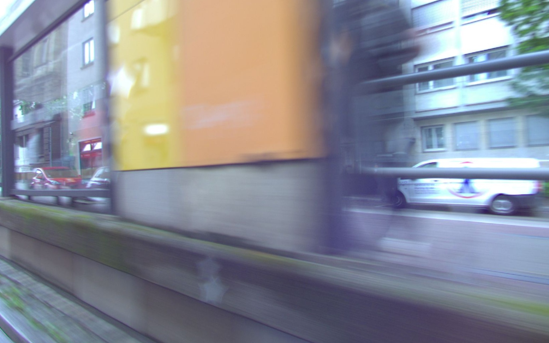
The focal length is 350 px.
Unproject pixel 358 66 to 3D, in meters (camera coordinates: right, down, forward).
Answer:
(0.43, -0.52, 1.82)

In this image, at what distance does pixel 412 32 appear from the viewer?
1905mm

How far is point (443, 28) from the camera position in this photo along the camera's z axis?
6.60 feet

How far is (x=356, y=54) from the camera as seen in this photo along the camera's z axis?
184 cm

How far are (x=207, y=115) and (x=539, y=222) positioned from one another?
281 centimetres

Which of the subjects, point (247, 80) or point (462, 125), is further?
point (247, 80)

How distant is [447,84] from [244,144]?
3.33ft

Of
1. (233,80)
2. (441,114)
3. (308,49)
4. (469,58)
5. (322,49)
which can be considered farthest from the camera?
(233,80)

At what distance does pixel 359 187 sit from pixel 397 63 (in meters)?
0.75

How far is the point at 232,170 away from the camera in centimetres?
202

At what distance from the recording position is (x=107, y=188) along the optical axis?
11.4 ft

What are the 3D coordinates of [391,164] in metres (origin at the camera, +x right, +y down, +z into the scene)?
(0.52, -0.03, 1.62)

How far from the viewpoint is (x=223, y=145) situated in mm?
2322

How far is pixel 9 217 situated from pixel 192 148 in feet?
13.2

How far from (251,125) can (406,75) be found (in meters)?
0.91

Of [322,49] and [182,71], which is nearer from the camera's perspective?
[322,49]

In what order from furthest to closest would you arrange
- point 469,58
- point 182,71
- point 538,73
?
1. point 182,71
2. point 469,58
3. point 538,73

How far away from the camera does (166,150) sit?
260cm

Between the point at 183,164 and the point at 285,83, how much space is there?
0.92 meters

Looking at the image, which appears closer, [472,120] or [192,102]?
[472,120]

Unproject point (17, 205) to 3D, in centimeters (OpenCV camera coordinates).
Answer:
(-348, 45, 458)

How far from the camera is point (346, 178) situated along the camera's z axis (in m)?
2.10

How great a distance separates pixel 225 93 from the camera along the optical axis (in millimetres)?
2023
